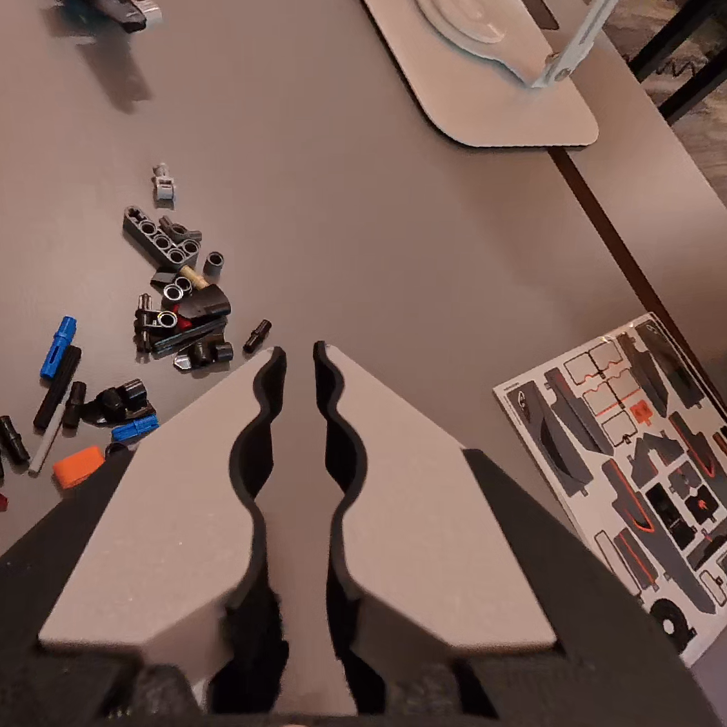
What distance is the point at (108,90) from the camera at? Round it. Estimated at 23 cm.
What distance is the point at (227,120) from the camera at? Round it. Estimated at 26 cm.
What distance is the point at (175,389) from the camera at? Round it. Estimated at 19 cm.
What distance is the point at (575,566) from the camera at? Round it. Estimated at 8 cm.
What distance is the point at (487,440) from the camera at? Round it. Estimated at 25 cm.
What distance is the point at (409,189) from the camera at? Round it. Estimated at 30 cm.
